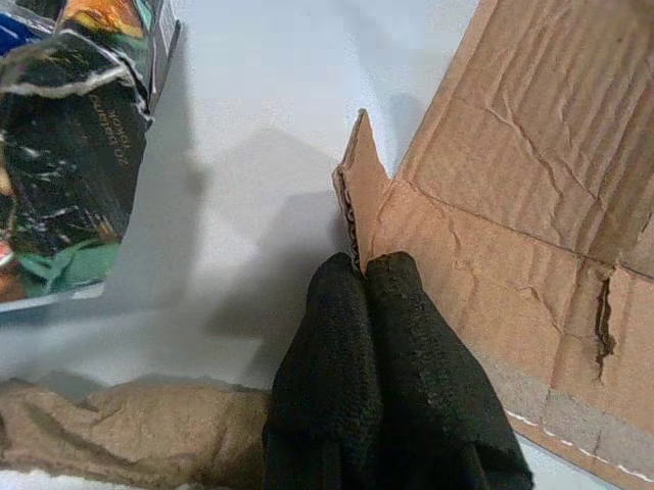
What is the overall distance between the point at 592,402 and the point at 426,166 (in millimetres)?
76

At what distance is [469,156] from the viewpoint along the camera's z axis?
131 millimetres

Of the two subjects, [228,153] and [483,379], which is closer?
[483,379]

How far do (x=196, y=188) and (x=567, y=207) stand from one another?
4.36 inches

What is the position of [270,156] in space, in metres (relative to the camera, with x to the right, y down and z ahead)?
(-0.017, -0.027, 0.126)

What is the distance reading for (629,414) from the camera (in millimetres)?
94

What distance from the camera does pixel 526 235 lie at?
123 mm

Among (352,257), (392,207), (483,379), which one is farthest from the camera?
(392,207)

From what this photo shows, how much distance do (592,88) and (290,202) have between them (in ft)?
0.365

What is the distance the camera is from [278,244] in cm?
11.6

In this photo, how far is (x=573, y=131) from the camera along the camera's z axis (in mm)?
135

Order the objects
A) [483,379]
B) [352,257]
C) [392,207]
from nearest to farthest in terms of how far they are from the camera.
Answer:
[483,379]
[352,257]
[392,207]

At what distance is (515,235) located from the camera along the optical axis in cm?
12.3

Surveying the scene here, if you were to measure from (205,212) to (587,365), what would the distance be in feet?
0.356

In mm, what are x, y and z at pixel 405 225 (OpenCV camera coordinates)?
(22, -6, 115)

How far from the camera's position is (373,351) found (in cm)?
6.3

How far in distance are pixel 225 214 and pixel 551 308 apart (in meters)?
0.095

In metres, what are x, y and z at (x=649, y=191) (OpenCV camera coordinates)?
(0.092, -0.016, 0.116)

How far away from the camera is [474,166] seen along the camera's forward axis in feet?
0.426

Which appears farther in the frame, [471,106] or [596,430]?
[471,106]

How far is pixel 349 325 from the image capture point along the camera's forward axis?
6.2 cm

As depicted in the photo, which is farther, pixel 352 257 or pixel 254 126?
pixel 254 126

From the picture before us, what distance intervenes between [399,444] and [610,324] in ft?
0.248
